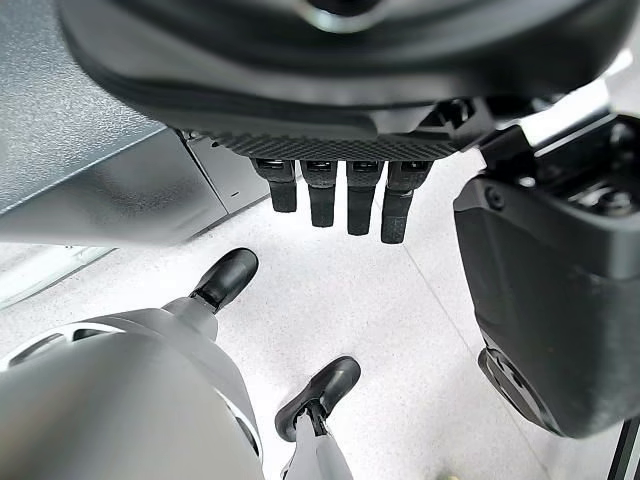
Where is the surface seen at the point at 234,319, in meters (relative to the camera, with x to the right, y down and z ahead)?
(-0.192, 0.130, 0.571)

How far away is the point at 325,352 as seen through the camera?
1.976 feet

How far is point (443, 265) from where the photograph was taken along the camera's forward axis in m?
0.668

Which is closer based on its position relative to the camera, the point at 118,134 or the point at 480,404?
the point at 118,134

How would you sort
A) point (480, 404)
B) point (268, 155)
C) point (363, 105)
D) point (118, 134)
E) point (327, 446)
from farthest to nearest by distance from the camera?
point (480, 404), point (327, 446), point (118, 134), point (268, 155), point (363, 105)

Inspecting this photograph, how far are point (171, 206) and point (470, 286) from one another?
0.849 feet

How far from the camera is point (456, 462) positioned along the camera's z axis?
25.29 inches

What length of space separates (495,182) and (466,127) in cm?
1.3

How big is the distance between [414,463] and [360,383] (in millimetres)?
204

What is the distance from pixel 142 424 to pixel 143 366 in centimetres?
3.9

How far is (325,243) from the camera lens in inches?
24.19

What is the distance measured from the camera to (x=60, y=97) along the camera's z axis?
12.0 cm

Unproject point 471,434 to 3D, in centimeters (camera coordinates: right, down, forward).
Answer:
(29.2, 39.7, 65.4)

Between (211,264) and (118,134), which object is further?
(211,264)

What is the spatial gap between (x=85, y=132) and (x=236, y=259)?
0.447 m

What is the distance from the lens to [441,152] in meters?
0.080

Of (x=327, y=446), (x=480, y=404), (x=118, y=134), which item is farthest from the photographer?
(x=480, y=404)

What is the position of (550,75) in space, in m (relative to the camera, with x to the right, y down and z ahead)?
(0.035, -0.028, 0.049)

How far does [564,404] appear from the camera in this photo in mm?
64

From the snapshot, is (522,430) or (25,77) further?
(522,430)

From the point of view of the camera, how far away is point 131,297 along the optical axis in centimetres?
53.3

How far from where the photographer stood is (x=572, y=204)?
0.166 ft

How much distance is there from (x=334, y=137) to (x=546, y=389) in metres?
0.072
